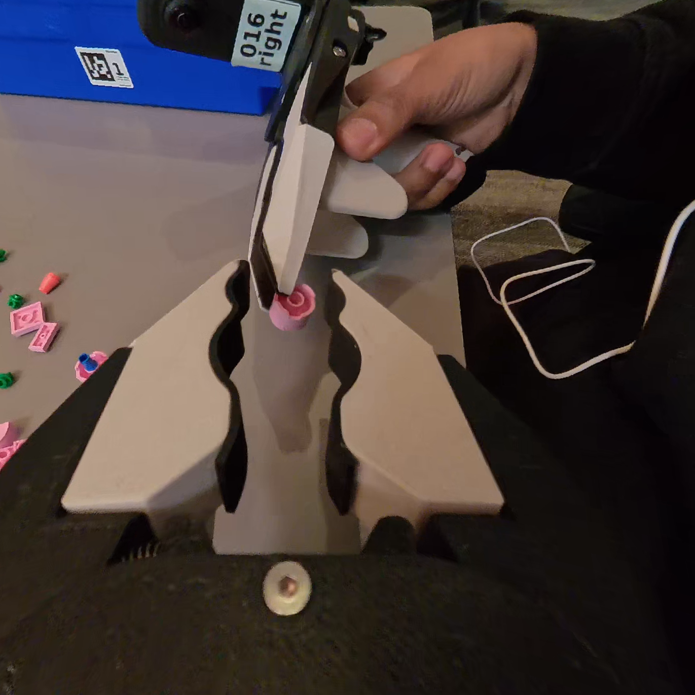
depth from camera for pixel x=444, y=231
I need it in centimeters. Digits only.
25.4
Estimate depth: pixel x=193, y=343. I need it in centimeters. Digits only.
9.2
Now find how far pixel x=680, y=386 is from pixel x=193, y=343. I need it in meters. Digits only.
0.156
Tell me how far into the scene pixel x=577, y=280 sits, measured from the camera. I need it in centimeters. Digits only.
26.8
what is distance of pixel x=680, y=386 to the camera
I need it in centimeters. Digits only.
15.2
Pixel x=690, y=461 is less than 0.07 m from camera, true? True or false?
false
